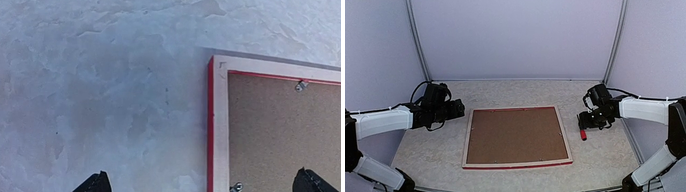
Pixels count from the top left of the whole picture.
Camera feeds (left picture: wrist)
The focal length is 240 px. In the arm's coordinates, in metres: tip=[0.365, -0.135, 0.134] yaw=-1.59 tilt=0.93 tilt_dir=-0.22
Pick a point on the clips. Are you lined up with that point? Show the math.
Clips: pixel (236, 188)
Where the gripper would land, going straight down: (166, 181)
Error right in the picture ≈ 0.063 m
Error up in the picture ≈ -0.008 m
Picture right, in the arm's axes = (cos(yaw), sin(yaw)) = (cos(-1.59), sin(-1.59)) = (-0.019, -1.000)
Picture up, in the arm's axes = (-sin(yaw), cos(yaw)) = (1.000, -0.019)
Move = error right × picture right + error up × picture up = 0.063 × (-0.019, -1.000) + (-0.008) × (1.000, -0.019) = (-0.009, -0.063) m
Goal = tip + move = (0.365, -0.135) + (-0.009, -0.063) = (0.356, -0.198) m
Length of the move = √((-0.009)² + (-0.063)²) = 0.064 m
Lined up (within 0.02 m)? 0.064 ≥ 0.02, so no
